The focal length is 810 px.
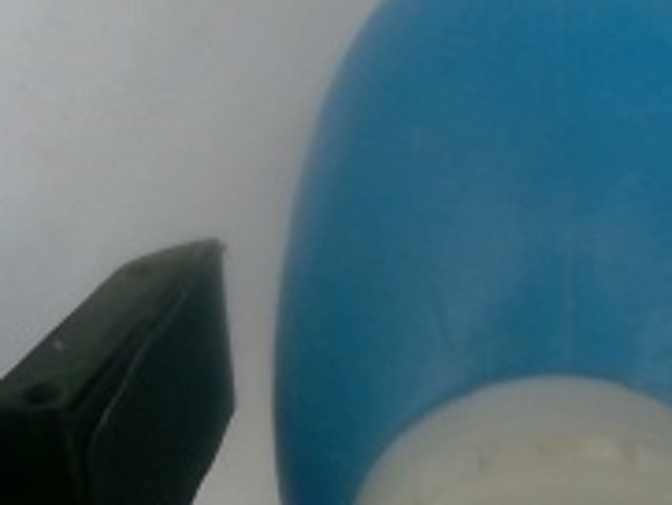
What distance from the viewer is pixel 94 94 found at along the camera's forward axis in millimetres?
241

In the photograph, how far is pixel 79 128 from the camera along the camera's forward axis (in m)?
0.245

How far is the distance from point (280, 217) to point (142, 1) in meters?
0.071

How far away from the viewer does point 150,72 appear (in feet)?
0.776

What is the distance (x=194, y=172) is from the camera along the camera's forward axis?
242mm

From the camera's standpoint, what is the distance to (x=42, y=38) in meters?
0.240

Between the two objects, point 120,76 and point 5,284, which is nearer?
point 120,76

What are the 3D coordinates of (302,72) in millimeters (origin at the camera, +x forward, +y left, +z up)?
(228, 9, 51)

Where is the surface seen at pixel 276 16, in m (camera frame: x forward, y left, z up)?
(0.225, 0.016, 0.065)

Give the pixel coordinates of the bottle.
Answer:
(558, 217)

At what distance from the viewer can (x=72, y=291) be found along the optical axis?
10.27 inches

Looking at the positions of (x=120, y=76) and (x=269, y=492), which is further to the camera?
(x=269, y=492)

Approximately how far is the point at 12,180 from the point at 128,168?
0.119ft

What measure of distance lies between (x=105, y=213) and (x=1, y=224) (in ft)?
0.110

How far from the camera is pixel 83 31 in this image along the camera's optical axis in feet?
0.776

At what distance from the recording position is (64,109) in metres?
0.244

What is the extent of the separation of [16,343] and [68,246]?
0.038 m
